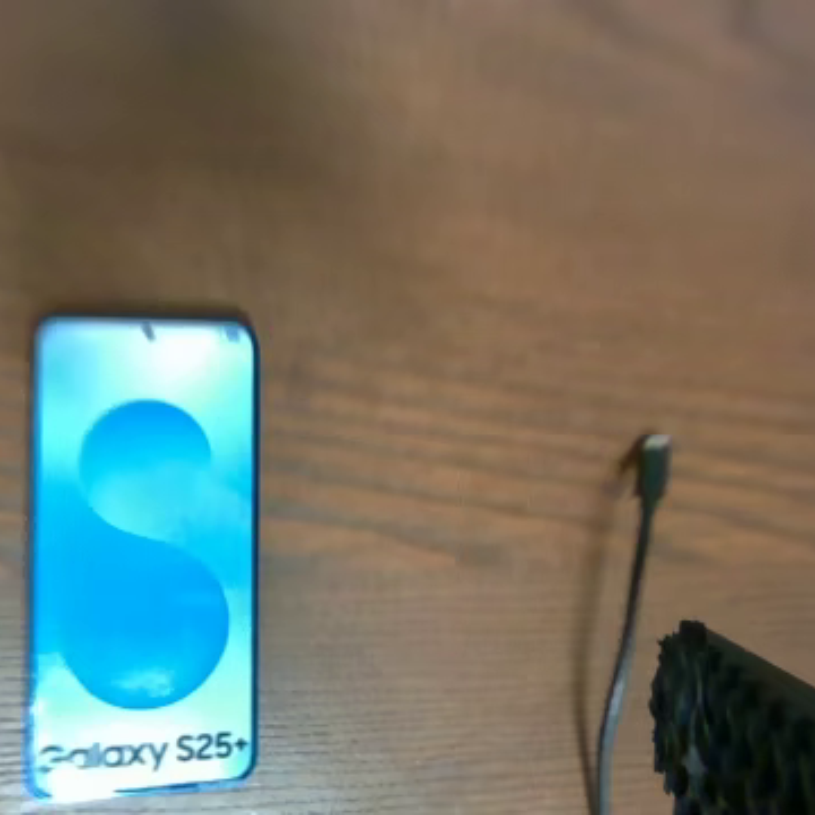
* **fingertips → the phone at pixel x=146, y=381:** 164 mm.
